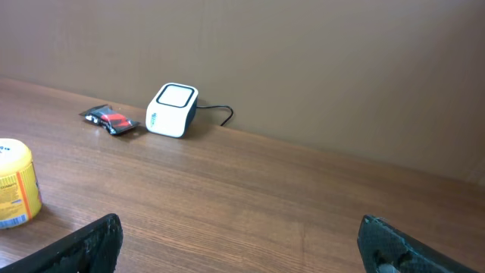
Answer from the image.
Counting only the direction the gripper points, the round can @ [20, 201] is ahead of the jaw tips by 148mm.
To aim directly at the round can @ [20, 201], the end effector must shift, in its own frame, down.
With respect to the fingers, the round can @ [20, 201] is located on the left.
